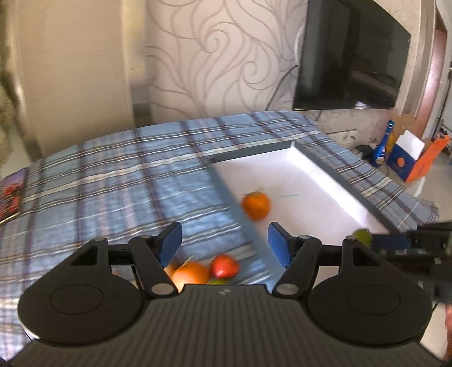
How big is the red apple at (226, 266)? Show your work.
Physical size ≈ 2.9 cm
Endpoints: (210, 266), (239, 266)
Apparent size = 239 - 210 = 29 px
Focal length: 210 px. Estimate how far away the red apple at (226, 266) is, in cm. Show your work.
Depth = focal length * physical size / apparent size = 210 * 2.9 / 29 = 21.0 cm
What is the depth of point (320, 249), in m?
0.089
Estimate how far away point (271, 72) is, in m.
0.626
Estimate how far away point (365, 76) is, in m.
0.697
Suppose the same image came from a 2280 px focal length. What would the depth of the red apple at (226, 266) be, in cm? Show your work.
Depth = focal length * physical size / apparent size = 2280 * 2.9 / 29 = 228.0 cm
